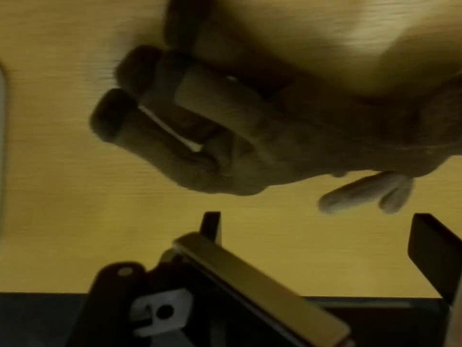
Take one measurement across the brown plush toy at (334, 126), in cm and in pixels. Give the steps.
True size ≈ 19.1 cm
Edges: (116, 75), (452, 155)
Apparent size = √((452 - 116)² + (155 - 75)²) = 345 px
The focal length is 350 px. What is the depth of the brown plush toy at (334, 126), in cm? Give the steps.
Depth = focal length · true size / apparent size = 350 · 19.1 / 345 = 19.4 cm
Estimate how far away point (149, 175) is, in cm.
29.8
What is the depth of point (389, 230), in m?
0.333
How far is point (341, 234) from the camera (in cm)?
34.5
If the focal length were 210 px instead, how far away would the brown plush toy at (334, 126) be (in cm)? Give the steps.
Depth = focal length · true size / apparent size = 210 · 19.1 / 345 = 11.6 cm
